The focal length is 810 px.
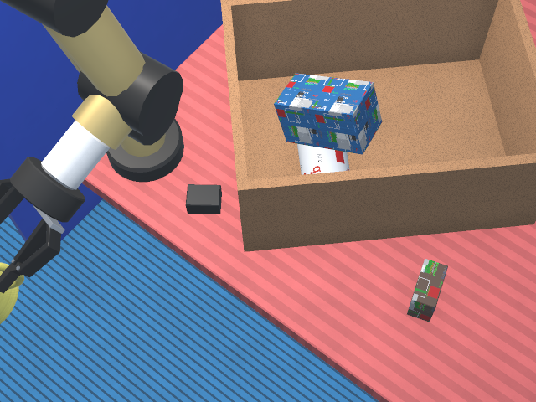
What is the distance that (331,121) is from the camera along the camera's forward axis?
102.9 cm

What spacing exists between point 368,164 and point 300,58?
19.2 centimetres

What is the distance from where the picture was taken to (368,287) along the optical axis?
3.525ft

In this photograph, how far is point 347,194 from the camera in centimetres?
98.9

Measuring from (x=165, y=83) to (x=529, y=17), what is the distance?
662 mm

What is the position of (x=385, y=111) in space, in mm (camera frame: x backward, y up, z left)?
(-1206, 133, -175)

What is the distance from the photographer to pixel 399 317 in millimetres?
1053

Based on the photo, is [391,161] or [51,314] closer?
[391,161]

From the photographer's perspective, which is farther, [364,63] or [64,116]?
[64,116]

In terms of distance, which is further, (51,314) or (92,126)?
(51,314)

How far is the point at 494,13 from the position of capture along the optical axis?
1157 mm

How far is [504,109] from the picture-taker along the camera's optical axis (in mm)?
1152

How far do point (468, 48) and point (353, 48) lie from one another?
0.583ft

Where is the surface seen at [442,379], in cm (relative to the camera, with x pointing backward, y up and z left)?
(-101.3, -22.4, -21.8)

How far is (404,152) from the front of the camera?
1.172 m

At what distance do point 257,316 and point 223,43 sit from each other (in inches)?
30.82

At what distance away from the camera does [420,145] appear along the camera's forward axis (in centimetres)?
117.7
